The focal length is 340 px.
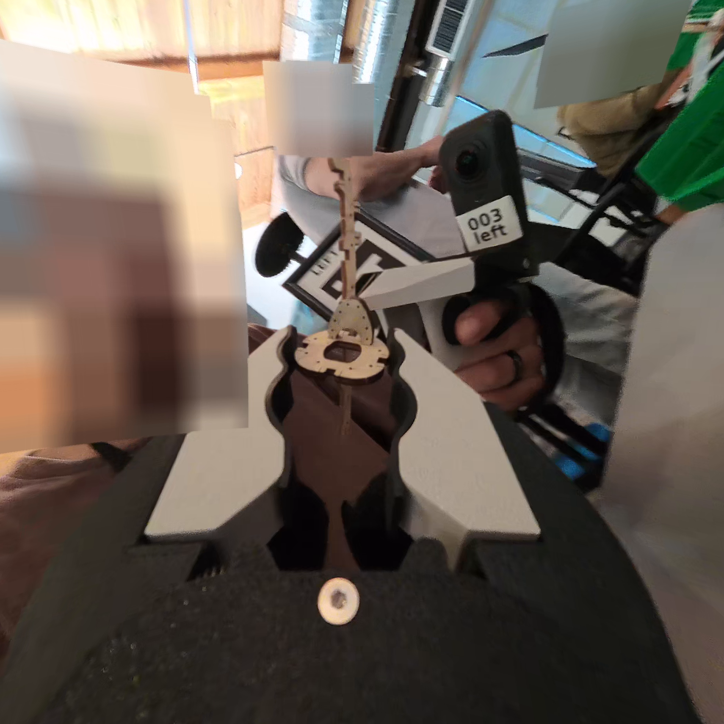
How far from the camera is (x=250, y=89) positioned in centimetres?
256.7

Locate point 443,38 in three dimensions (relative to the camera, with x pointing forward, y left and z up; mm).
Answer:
(3558, -816, 3295)

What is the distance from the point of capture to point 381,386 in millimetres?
452

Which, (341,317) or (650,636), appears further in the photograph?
(341,317)

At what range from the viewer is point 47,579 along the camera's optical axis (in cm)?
5.2

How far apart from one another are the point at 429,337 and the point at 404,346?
5.8cm

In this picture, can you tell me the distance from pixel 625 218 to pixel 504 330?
1.82 m

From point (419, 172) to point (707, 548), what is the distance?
5340 millimetres

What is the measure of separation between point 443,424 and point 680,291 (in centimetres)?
40.7

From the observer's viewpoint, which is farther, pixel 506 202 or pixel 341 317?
pixel 506 202

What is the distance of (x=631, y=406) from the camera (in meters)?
0.29

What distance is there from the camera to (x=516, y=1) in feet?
12.32

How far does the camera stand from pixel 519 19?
3.82m

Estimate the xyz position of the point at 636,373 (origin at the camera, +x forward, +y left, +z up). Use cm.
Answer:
(31.5, -24.2, -1.0)

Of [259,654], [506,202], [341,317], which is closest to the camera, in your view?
[259,654]

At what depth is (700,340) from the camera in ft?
0.88

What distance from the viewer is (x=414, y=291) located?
152mm

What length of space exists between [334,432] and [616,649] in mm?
325

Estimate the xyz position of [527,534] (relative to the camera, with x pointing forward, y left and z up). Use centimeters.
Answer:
(6.3, -3.0, -3.1)

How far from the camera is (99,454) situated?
0.946 ft

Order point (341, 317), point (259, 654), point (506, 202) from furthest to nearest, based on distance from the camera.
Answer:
point (506, 202) > point (341, 317) > point (259, 654)

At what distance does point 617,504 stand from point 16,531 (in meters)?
0.43
